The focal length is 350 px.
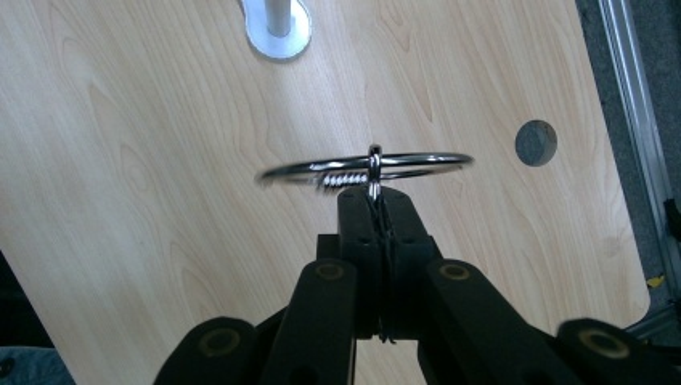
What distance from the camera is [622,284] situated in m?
0.413

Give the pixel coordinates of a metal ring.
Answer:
(367, 166)

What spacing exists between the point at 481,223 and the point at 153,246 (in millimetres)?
328

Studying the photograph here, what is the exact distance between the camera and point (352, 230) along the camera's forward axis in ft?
0.276

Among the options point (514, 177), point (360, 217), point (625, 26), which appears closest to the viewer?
point (360, 217)

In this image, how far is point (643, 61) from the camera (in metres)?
1.058

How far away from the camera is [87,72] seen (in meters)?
0.299

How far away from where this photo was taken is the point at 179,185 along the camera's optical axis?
32.0 centimetres

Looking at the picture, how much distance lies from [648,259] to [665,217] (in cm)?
14.6

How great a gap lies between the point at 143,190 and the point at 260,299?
0.149 metres

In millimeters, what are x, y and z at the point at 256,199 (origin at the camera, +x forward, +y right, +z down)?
(331, -79, 7)

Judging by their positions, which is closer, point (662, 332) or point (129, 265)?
point (129, 265)

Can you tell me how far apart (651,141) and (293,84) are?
127.0 cm

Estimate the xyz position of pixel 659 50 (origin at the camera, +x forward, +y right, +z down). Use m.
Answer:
(1.074, 0.987, -0.438)

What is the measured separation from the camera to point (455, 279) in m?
0.068

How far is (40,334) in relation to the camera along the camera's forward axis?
0.348 m

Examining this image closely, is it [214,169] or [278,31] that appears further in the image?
[214,169]

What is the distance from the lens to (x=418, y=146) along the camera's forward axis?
0.352 meters
